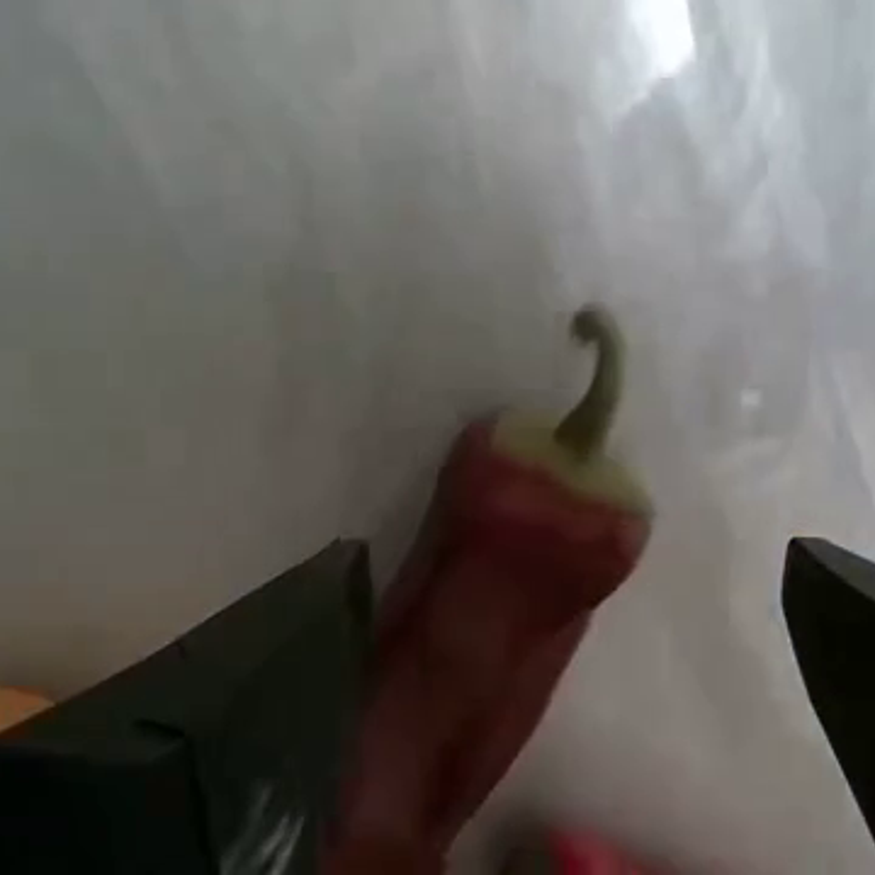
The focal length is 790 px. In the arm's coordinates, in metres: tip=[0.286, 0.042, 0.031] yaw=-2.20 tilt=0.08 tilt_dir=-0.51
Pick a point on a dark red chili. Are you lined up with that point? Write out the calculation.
Dark red chili: pixel (494, 596)
Where the gripper would land: (581, 559)
Offset right in the image ≈ -0.013 m
Offset up in the image ≈ -0.006 m
Image right, in the arm's axes = (cos(yaw), sin(yaw)) = (cos(-2.20), sin(-2.20)) = (-0.589, -0.808)
Image up, in the arm's axes = (-sin(yaw), cos(yaw)) = (0.808, -0.589)
Move = offset right × image right + offset up × image up = -0.013 × (-0.589, -0.808) + (-0.006) × (0.808, -0.589) = (0.003, 0.014) m
Goal = tip + move = (0.286, 0.042) + (0.003, 0.014) = (0.289, 0.056) m
Distance to move = √(0.003² + 0.014²) = 0.014 m
Lined up (within 0.02 m)? 0.014 < 0.02, so yes
